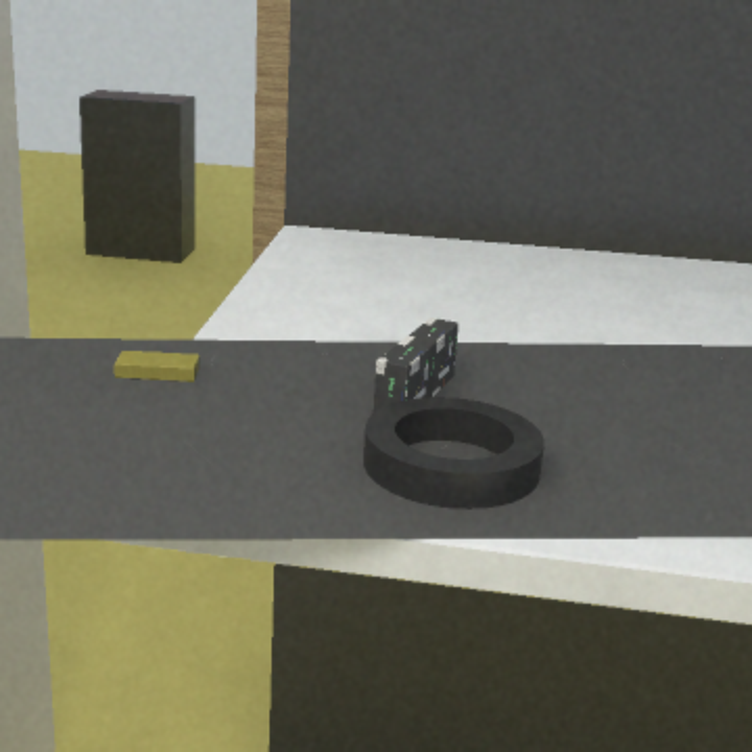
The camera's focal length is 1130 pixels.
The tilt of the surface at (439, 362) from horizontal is 90 degrees.
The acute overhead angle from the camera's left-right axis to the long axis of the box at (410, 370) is 67 degrees.
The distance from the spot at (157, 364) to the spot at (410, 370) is 195mm.
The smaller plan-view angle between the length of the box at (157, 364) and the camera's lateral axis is 0 degrees.
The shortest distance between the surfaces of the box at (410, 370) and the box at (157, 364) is 142mm.
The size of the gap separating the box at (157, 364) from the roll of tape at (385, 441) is 160mm.
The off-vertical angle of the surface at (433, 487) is 0 degrees.
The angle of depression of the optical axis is 22 degrees.
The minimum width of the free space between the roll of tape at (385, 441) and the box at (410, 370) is 8mm.
